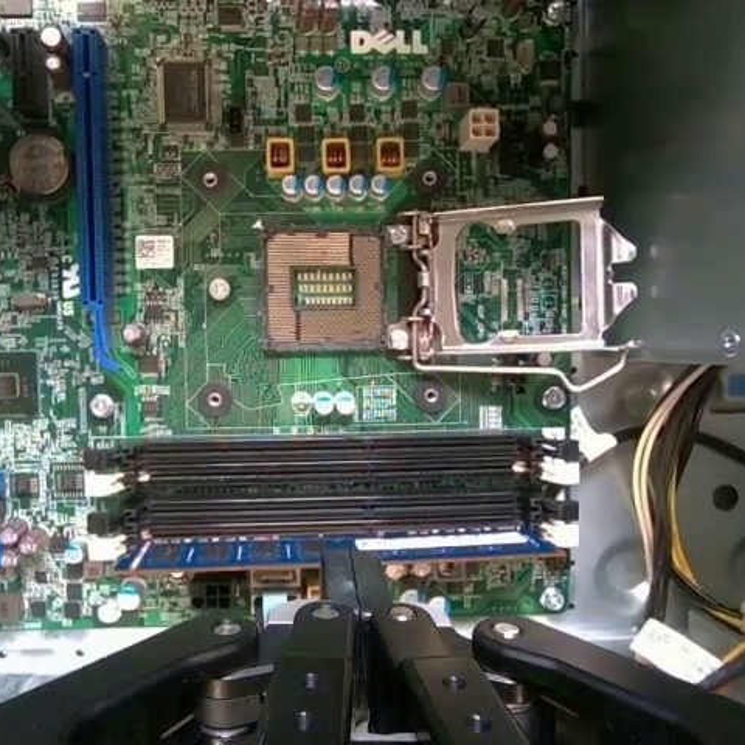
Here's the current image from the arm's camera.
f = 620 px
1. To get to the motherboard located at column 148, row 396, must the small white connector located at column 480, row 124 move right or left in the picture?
Left.
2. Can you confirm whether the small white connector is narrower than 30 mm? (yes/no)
Yes.
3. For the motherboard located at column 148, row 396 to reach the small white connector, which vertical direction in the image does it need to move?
Up.
